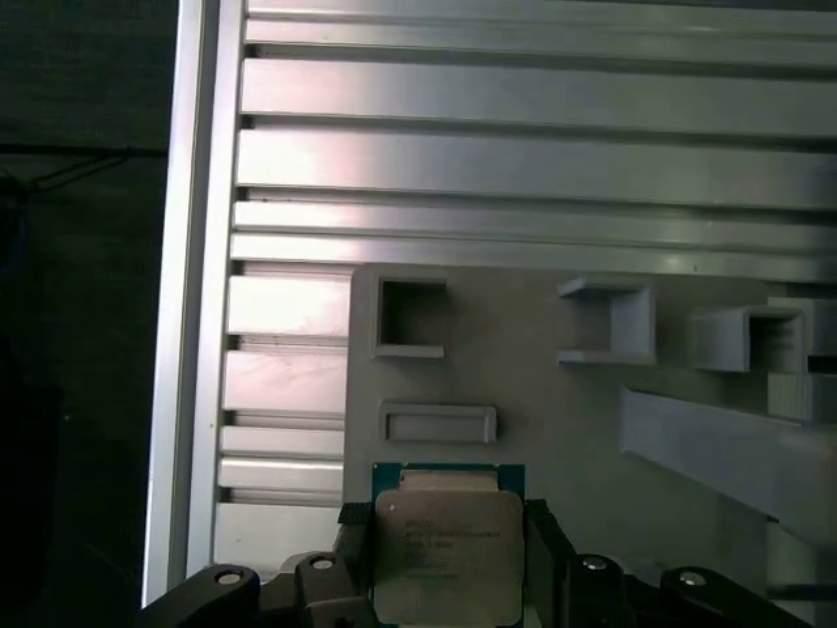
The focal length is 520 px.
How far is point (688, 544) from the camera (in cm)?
26.3
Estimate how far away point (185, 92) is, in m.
0.281
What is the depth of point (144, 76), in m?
1.176
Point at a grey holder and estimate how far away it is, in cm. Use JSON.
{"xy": [727, 336], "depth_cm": 23.9}
